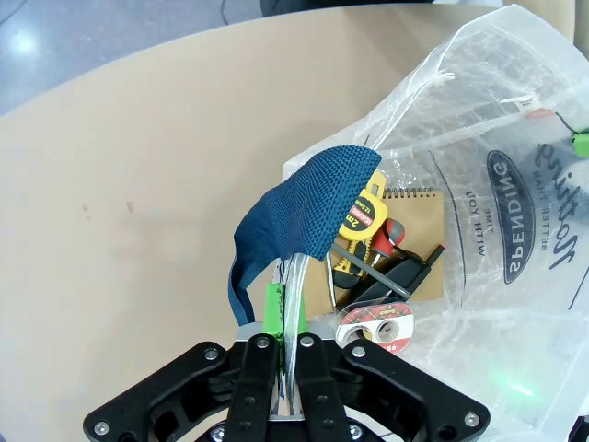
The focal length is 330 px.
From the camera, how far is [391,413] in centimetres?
9.2

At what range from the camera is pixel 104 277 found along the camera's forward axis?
0.36 meters

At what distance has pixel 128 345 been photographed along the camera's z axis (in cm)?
35.6

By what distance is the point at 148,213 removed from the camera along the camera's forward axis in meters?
0.38

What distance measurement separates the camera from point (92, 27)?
1.12m

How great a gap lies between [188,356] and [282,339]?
0.04 metres

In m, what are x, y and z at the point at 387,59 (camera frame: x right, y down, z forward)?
(0.154, -0.258, 0.450)

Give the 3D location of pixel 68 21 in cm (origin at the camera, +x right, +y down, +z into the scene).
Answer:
(-101.1, -95.6, 109.0)

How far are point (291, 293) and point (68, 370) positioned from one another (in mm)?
383

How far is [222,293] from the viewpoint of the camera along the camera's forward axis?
388 mm

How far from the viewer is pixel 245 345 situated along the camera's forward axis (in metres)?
0.11

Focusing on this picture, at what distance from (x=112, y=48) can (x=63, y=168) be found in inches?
45.45

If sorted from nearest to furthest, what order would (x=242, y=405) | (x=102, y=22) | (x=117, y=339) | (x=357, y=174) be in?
(x=242, y=405) → (x=357, y=174) → (x=117, y=339) → (x=102, y=22)

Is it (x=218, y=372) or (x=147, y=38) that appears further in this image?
(x=147, y=38)

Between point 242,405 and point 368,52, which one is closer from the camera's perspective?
point 242,405

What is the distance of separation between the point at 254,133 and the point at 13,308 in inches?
15.63

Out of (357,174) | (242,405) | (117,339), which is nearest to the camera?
(242,405)

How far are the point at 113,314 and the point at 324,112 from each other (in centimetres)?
37.1

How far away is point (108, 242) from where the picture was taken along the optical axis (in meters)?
0.36

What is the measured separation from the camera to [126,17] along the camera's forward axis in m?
1.16

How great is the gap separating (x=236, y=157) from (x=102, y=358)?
0.30 metres

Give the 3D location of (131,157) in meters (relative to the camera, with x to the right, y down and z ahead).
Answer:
(-0.193, -0.087, 0.377)

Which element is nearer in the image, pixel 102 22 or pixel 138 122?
pixel 138 122
